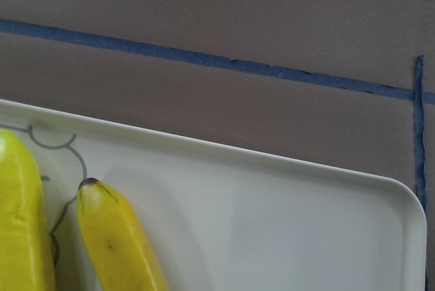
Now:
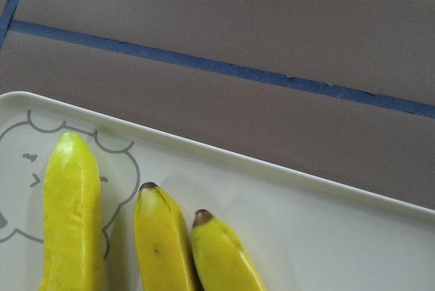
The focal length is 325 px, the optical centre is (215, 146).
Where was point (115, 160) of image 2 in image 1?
[56, 157]
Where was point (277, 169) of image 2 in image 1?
[229, 150]
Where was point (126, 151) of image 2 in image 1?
[68, 145]
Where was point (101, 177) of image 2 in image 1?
[42, 176]
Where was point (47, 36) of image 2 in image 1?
out of view
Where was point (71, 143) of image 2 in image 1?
[3, 141]
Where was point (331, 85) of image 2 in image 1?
[271, 66]
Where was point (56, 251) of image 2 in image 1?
out of view
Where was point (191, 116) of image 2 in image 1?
[136, 103]
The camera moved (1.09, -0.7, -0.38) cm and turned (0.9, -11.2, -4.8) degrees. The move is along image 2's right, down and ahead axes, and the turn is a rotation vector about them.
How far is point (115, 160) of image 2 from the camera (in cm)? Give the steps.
Same point in image 1: (56, 157)
Lens distortion: small
Without the rotation = (56, 157) rotated by (-0.9, 11.2, 4.8) degrees = (128, 151)
Shift in x = 128 - 115 = 13 px
Pixels from centre = 128 - 215 = -87 px
Depth = (focal length * move right - pixels from centre * move ahead) / shift = (325 * 1.09 - (-87) * (-0.38)) / 13 = (354.25 - 33.06) / 13 = 321.19 / 13 = 24.7 cm
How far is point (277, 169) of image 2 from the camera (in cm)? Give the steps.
Same point in image 1: (229, 150)
Lens distortion: small
Without the rotation = (229, 150) rotated by (-0.9, 11.2, 4.8) degrees = (293, 159)
Shift in x = 293 - 277 = 16 px
Pixels from centre = 293 - 215 = 78 px
Depth = (focal length * move right - pixels from centre * move ahead) / shift = (325 * 1.09 - 78 * (-0.38)) / 16 = (354.25 - (-29.64)) / 16 = 383.89 / 16 = 24.0 cm
